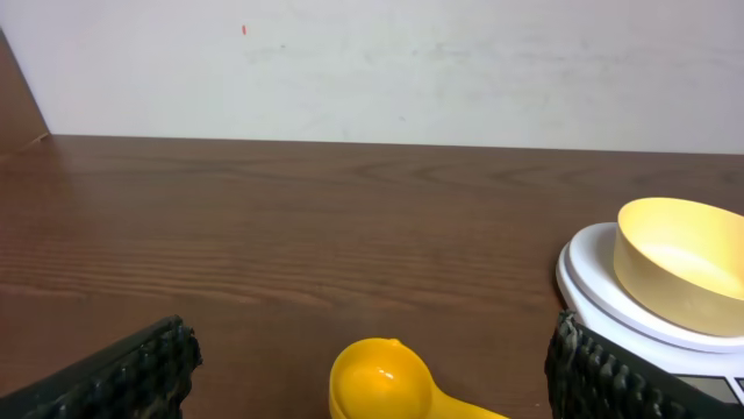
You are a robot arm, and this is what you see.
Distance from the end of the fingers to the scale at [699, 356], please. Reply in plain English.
28.3 centimetres.
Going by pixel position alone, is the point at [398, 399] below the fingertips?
Yes.
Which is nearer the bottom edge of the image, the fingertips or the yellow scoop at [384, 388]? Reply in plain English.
The yellow scoop at [384, 388] is closer to the bottom edge than the fingertips.
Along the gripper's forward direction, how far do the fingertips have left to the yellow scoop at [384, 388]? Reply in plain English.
Close to 9.8 centimetres.
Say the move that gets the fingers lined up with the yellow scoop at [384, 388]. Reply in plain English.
Approximately 0.7 centimetres to the right and 13.9 centimetres down.
